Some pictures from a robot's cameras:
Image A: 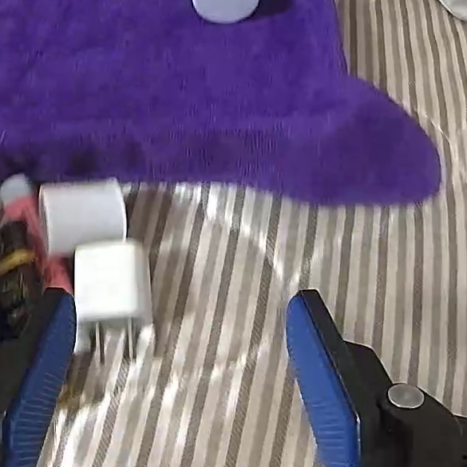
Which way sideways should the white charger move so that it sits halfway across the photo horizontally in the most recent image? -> right
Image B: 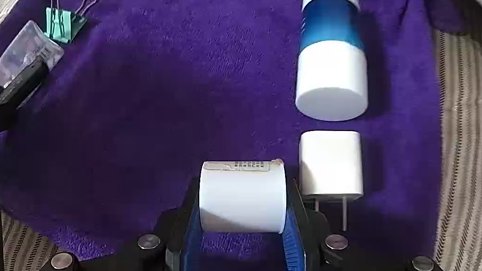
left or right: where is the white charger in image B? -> right
